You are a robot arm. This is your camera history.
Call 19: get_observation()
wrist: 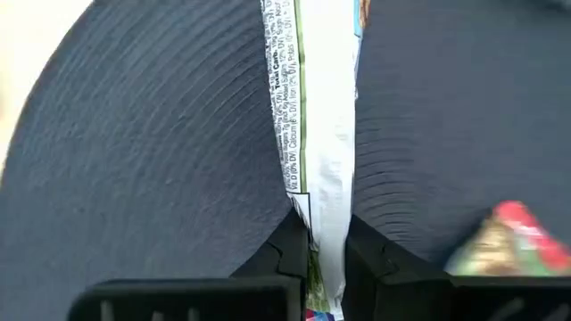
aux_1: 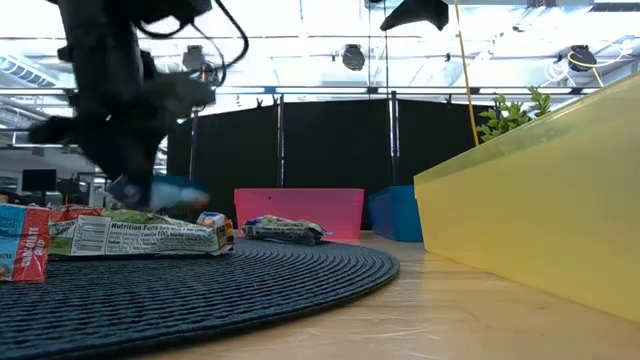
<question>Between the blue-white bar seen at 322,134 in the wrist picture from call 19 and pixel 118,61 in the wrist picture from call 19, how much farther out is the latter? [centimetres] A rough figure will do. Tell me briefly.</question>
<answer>Something like 4 cm.</answer>
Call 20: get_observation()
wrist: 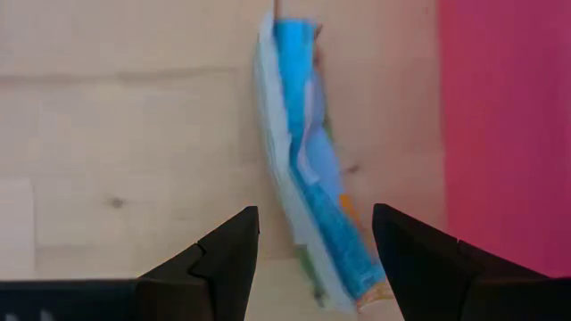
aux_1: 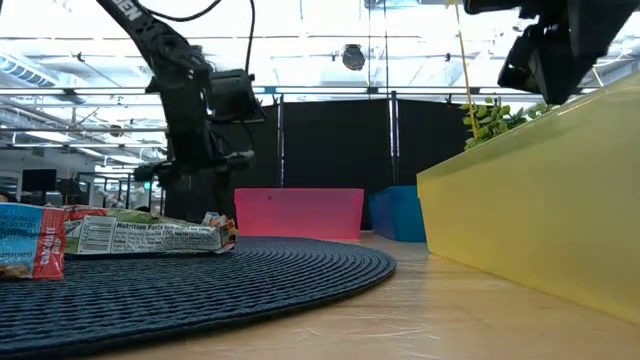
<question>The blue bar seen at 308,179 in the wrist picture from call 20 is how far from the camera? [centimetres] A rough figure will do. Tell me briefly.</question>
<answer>That's 11 cm.</answer>
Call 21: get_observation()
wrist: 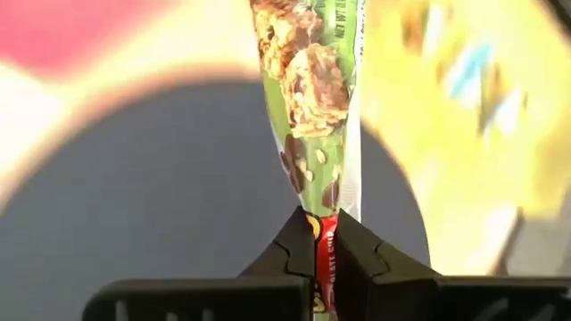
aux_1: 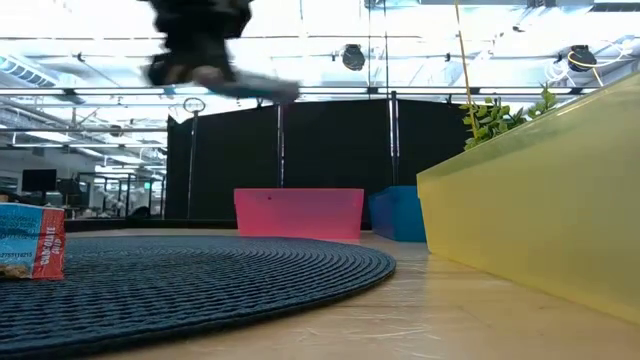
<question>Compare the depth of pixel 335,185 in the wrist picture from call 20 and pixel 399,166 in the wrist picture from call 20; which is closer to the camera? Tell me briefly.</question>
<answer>Pixel 335,185 in the wrist picture from call 20 is closest.</answer>
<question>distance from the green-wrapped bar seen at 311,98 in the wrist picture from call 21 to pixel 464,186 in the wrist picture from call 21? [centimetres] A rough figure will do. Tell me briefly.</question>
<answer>I'd say 31 cm.</answer>
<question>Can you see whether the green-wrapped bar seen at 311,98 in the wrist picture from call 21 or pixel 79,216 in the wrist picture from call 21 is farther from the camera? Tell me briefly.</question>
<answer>Pixel 79,216 in the wrist picture from call 21, by depth.</answer>
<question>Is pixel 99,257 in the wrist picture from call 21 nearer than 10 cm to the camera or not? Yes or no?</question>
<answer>no</answer>
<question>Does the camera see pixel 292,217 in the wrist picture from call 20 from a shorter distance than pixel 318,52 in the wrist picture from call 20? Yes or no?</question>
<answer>yes</answer>
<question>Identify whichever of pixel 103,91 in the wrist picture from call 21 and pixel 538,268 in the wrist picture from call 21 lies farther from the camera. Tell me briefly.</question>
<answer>Pixel 538,268 in the wrist picture from call 21 is the more distant one.</answer>
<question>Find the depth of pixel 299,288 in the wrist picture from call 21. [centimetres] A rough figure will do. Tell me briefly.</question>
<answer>4 cm or so.</answer>
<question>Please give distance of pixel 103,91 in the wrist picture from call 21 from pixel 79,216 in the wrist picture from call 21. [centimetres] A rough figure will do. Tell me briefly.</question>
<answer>Roughly 9 cm.</answer>
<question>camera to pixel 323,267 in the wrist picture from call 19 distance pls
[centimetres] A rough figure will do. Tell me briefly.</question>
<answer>It's about 8 cm away.</answer>
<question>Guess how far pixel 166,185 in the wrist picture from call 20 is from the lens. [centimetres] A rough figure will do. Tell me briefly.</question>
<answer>Close to 13 cm.</answer>
